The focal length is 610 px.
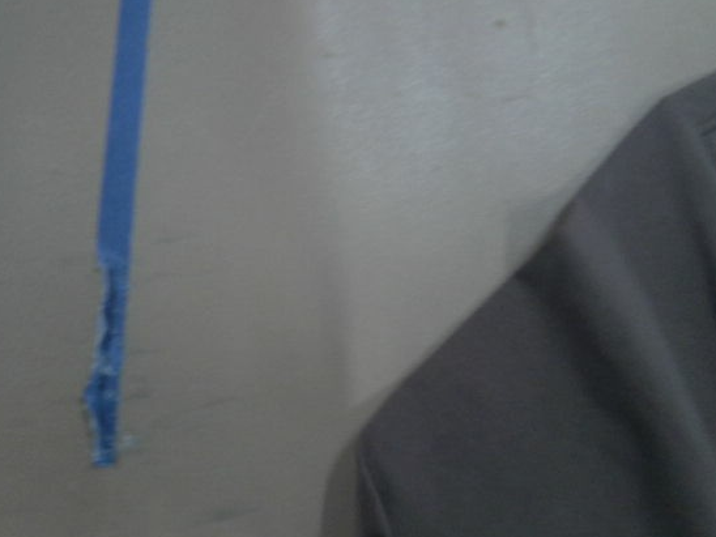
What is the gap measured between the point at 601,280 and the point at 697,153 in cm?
6.0

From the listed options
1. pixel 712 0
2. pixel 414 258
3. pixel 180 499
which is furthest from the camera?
pixel 712 0

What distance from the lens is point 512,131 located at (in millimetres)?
204

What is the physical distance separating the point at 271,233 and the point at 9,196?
78 mm

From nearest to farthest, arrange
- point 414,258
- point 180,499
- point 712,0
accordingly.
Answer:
point 180,499
point 414,258
point 712,0

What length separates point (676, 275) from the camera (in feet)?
0.664

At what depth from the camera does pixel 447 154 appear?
19.9cm

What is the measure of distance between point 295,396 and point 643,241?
12.4cm

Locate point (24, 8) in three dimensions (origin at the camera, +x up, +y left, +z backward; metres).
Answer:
(0.083, 0.106, -0.189)

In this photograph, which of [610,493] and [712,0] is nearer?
[610,493]

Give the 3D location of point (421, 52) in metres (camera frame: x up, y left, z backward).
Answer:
(0.073, -0.021, -0.205)

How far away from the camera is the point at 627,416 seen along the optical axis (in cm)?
18.8

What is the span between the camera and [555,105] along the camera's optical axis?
0.685ft

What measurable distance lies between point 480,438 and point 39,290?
0.446 feet

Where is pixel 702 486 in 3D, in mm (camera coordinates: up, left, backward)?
(-65, -102, -183)

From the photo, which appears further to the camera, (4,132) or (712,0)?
(712,0)

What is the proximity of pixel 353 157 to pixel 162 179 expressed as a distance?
6.0 centimetres

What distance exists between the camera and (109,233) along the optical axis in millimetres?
178

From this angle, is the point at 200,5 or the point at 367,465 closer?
the point at 367,465

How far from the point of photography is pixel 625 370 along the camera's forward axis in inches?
7.54

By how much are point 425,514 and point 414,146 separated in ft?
0.368

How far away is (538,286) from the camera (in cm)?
19.5

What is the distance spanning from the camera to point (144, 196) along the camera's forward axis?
0.182 m
